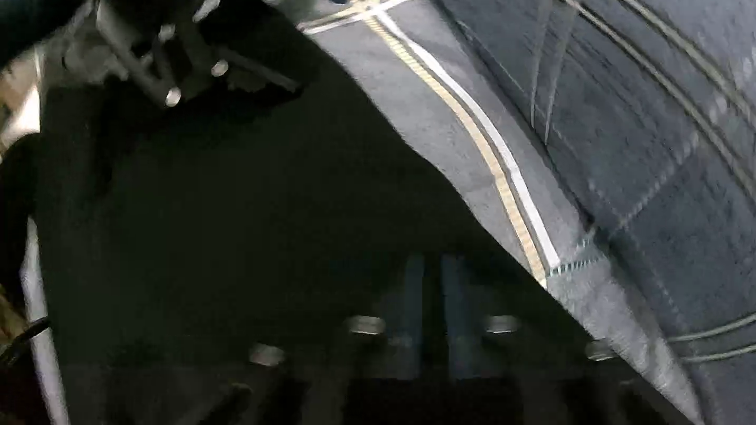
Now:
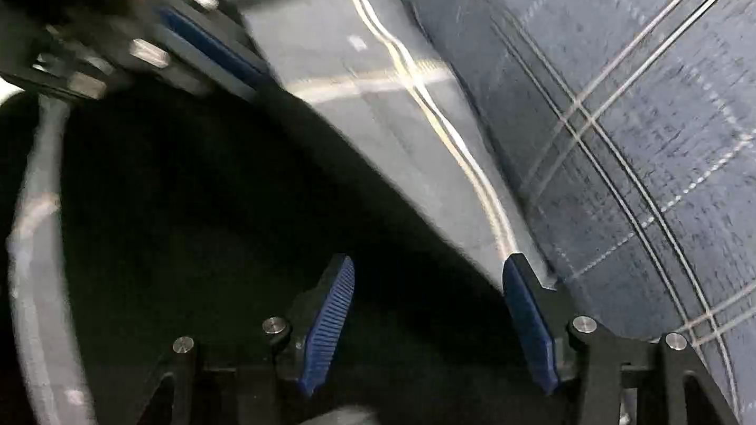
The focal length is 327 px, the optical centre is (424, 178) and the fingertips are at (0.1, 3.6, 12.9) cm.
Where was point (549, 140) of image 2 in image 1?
[542, 25]
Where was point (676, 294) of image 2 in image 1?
out of view
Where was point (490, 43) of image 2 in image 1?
out of view
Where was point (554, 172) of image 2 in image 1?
[560, 69]
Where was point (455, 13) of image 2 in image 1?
out of view
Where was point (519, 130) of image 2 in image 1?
[505, 29]
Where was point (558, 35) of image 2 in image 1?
out of view
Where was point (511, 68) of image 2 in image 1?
out of view
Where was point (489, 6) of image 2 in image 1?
out of view
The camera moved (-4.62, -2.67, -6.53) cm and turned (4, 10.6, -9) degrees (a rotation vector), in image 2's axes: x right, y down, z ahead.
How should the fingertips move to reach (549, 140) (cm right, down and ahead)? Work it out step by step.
Match in image 1: (542, 25)
Lens distortion: too large to triangulate
Depth ≈ 20.6 cm
Right of the camera ≈ 8.4 cm
Down from the camera ≈ -2.5 cm
From the fingertips = (right, down, depth) - fingertips = (8.4, -2.5, 20.6) - (0.1, 3.6, 12.9) = (8.3, -6.1, 7.7) cm
If I closed now, would that point be between the fingertips? no
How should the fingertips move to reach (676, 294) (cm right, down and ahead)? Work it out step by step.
Match in image 1: out of view, so can't triangulate
Depth ≈ 13.5 cm
Right of the camera ≈ 14.3 cm
Down from the camera ≈ 6.6 cm
From the fingertips = (right, down, depth) - fingertips = (14.3, 6.6, 13.5) - (0.1, 3.6, 12.9) = (14.2, 3.0, 0.6) cm
If I closed now, would that point be between the fingertips? no
